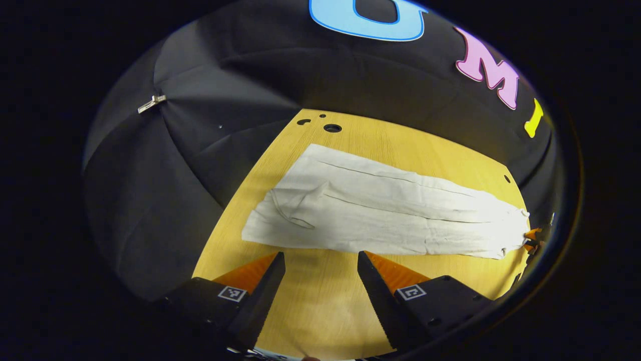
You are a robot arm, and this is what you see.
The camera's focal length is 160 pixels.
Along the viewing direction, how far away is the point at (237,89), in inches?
15.9
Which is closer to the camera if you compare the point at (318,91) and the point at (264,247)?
point at (264,247)
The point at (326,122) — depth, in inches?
20.0
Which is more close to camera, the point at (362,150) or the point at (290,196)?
point at (290,196)
